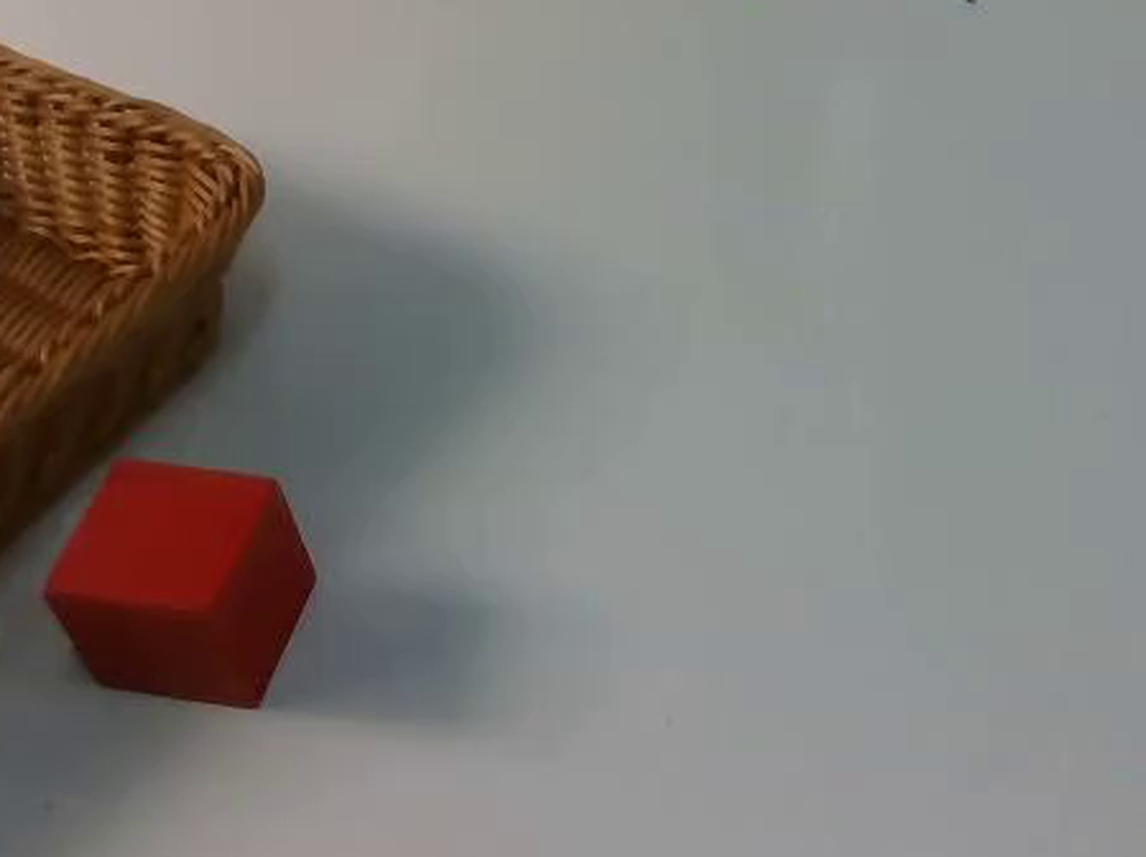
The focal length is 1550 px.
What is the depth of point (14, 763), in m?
0.445
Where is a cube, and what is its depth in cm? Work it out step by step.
Location: (182, 577)
Opposite edges: (58, 562), (305, 600)
Apparent size = √((305 - 58)² + (600 - 562)²) = 250 px
Actual size ≈ 7.0 cm
Distance from the camera = focal length × actual size / apparent size = 1550 × 7.0 / 250 = 43.4 cm
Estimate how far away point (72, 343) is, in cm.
46.7
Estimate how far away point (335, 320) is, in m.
0.557
